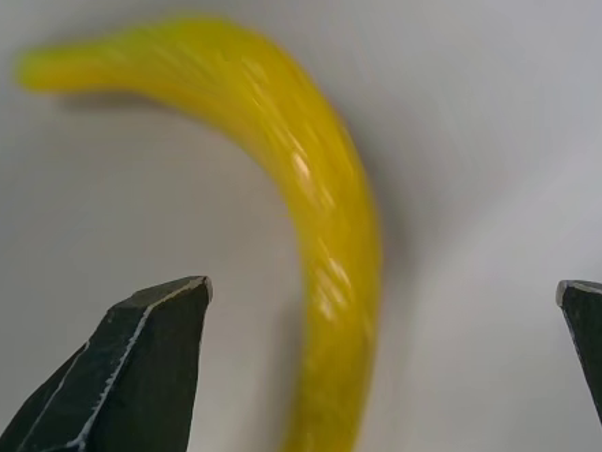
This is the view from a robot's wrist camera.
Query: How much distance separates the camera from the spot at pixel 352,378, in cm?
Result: About 12.6 cm.
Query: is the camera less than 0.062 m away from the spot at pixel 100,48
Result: Nope.
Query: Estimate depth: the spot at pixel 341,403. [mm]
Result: About 125 mm.
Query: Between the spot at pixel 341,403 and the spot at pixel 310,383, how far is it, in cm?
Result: About 0.9 cm.
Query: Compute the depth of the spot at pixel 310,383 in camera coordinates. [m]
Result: About 0.126 m.
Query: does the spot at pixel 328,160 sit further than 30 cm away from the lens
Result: Nope.
